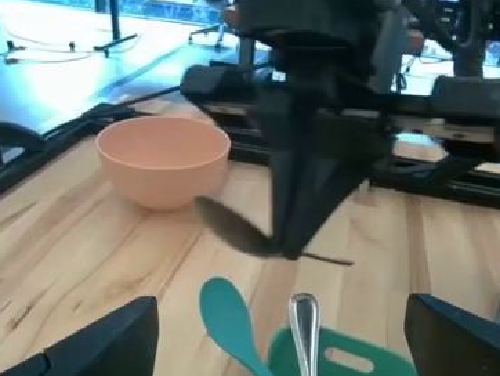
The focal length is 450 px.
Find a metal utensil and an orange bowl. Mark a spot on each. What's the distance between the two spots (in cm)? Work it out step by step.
Metal utensil: pixel (303, 303), depth ≈ 31.2 cm
Orange bowl: pixel (160, 151), depth ≈ 56.9 cm
Difference across the image ≈ 21.6 cm
Depth difference = 56.9 - 31.2 = 25.7 cm
Straight-line distance = √(difference across the image² + depth difference²) = √(21.6² + 25.7²) = 33.6 cm
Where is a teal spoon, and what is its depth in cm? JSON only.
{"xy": [225, 315], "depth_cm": 30.7}
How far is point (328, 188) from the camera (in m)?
0.236
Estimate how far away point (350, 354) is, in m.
0.313
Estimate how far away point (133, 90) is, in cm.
340.3
